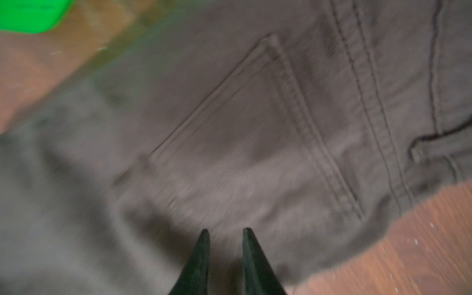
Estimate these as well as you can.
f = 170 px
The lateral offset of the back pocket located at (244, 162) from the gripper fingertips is 1.0 centimetres to the right.
